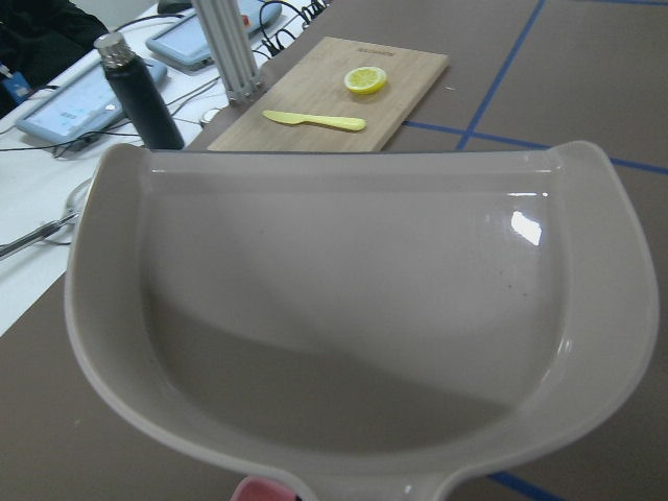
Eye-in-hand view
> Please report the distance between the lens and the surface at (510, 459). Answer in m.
0.164 m
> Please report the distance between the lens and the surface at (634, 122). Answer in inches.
24.4 in
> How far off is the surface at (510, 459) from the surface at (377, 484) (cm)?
4.6 cm
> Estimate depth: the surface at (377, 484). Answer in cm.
16.0 cm
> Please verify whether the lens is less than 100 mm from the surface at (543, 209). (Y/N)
N
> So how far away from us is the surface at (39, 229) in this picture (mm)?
830 mm
